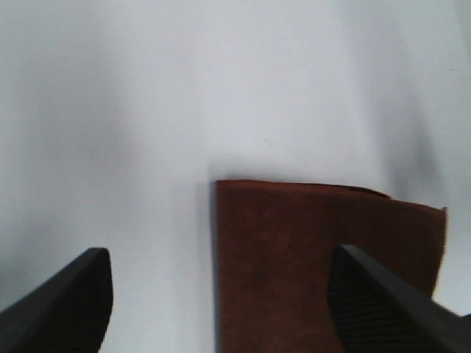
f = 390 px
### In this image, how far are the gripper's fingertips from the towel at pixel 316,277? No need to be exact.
Approximately 19cm

